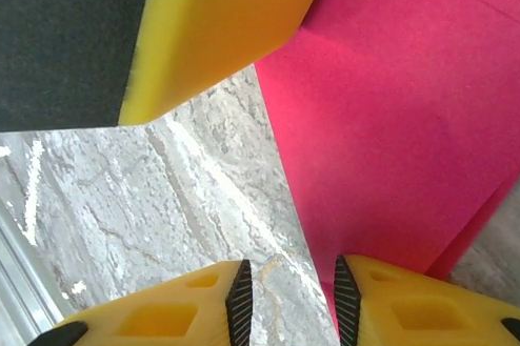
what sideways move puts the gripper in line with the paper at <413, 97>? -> It comes to 0.022 metres right.
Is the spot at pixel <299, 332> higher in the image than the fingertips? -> No.
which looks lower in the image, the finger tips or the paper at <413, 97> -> The finger tips are lower in the image.
